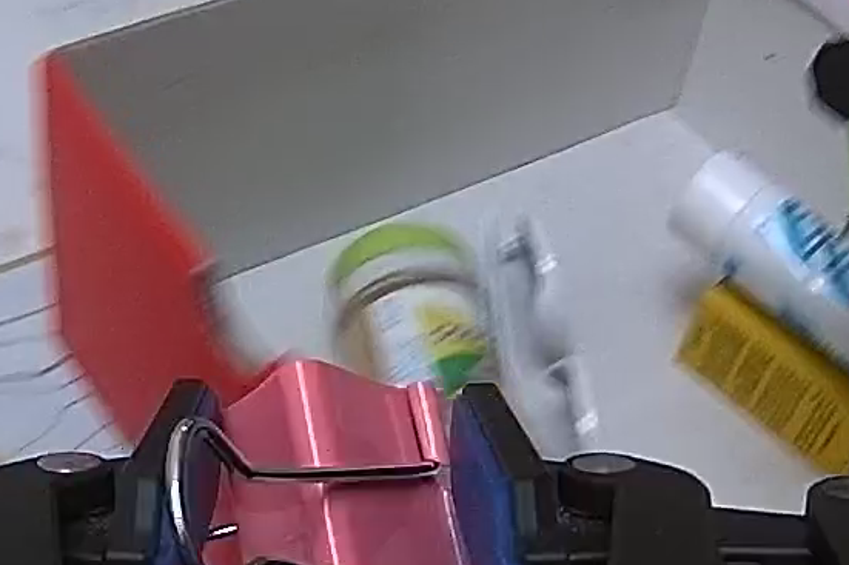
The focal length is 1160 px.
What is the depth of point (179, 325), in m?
0.25
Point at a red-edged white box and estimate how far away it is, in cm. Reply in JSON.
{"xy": [555, 70], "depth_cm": 41.8}
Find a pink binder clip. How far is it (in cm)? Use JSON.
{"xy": [315, 521], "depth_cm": 13.6}
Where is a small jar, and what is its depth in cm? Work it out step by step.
Location: (401, 285)
Opposite edges: (335, 323), (483, 297)
Size in pixels = √((483 − 335)² + (323 − 297)²) = 150 px
True size ≈ 4.3 cm
Depth = focal length × true size / size in pixels = 1160 × 4.3 / 150 = 33.3 cm
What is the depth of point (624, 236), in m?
0.41
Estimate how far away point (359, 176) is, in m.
0.39
